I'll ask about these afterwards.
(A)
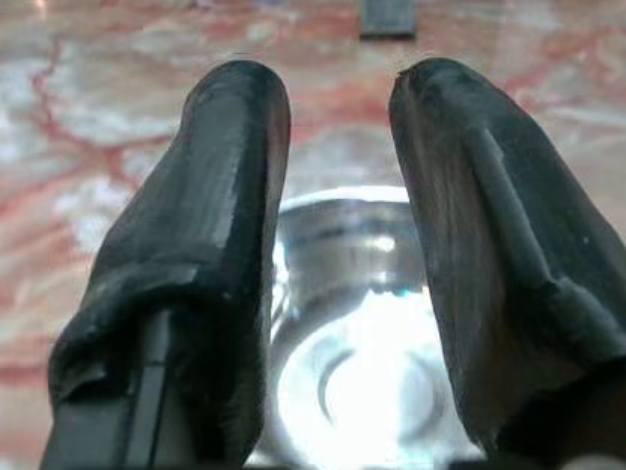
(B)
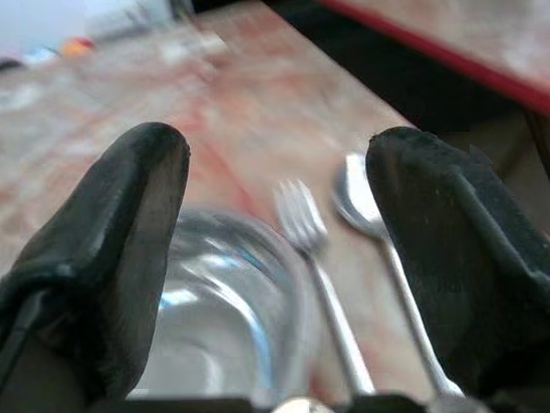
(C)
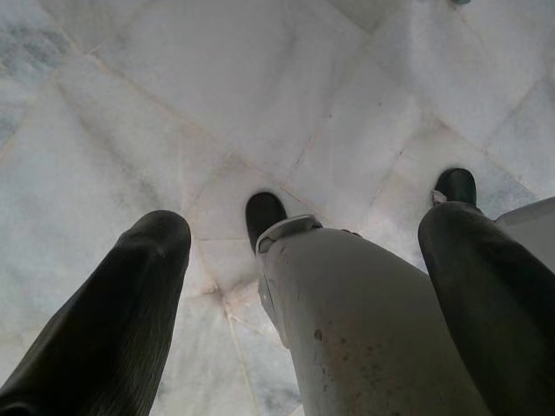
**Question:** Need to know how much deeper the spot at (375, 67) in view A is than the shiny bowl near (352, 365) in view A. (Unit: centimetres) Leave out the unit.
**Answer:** 32.1

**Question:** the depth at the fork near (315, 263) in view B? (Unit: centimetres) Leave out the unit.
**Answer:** 23.2

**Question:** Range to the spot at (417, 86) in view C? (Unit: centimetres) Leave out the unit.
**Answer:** 57.4

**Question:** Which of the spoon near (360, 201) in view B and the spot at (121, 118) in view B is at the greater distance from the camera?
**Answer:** spot at (121, 118) in view B

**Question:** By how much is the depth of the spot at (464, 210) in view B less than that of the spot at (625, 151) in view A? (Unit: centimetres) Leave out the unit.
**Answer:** 34.7

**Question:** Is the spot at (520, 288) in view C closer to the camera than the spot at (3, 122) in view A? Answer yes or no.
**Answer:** Yes

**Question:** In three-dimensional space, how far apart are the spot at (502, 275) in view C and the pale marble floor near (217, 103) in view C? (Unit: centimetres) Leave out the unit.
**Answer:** 54.2

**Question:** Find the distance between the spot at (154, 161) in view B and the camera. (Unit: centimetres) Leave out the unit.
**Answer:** 7.4

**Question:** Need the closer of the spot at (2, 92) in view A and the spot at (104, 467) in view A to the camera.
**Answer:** spot at (104, 467) in view A

